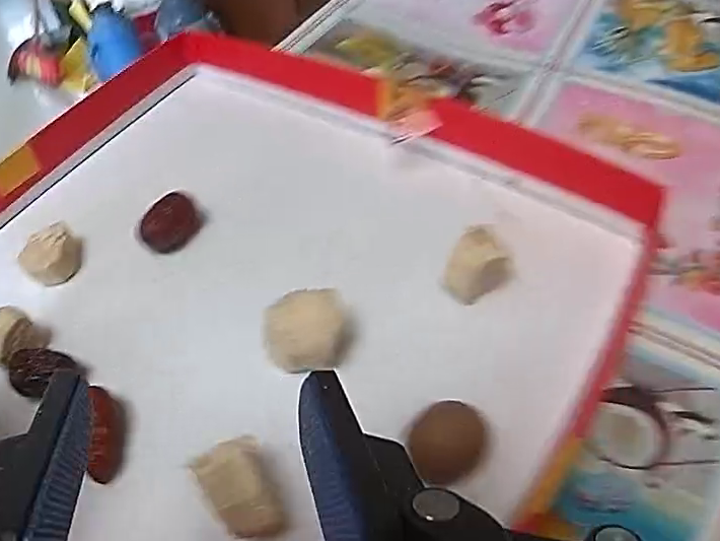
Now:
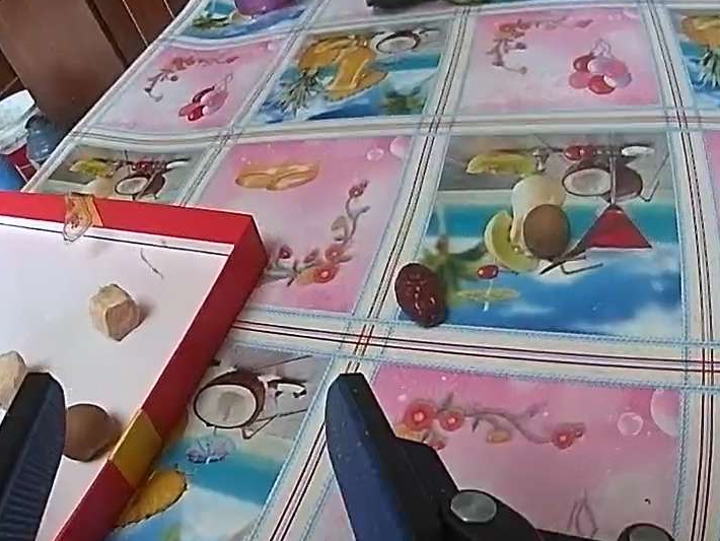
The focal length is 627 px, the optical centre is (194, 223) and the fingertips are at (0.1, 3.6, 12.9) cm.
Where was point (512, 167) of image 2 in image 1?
out of view
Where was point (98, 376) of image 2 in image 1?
[442, 351]
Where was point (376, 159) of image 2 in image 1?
out of view
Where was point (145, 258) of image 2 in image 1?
[485, 196]
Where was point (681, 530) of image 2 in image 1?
out of view
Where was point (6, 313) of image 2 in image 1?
[283, 221]
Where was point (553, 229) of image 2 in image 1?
out of view
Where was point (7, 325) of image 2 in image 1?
[290, 241]
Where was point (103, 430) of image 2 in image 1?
[477, 447]
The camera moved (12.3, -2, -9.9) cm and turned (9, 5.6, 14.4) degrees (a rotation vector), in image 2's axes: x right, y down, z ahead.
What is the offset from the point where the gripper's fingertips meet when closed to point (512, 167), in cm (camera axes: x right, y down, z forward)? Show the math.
Match in image 1: out of view, so can't triangulate
Estimated depth ≈ 28.7 cm
Right of the camera ≈ 16.1 cm
Down from the camera ≈ -2.8 cm
From the fingertips = (right, down, depth) - fingertips = (16.1, -2.8, 28.7) - (0.1, 3.6, 12.9) = (16.0, -6.4, 15.8) cm
If I closed now, would that point be between the fingertips? no
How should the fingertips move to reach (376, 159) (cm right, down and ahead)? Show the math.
Match in image 1: out of view, so can't triangulate
Estimated depth ≈ 33.7 cm
Right of the camera ≈ 10.1 cm
Down from the camera ≈ -3.5 cm
From the fingertips = (right, down, depth) - fingertips = (10.1, -3.5, 33.7) - (0.1, 3.6, 12.9) = (10.0, -7.1, 20.8) cm
If I closed now, would that point be between the fingertips? no
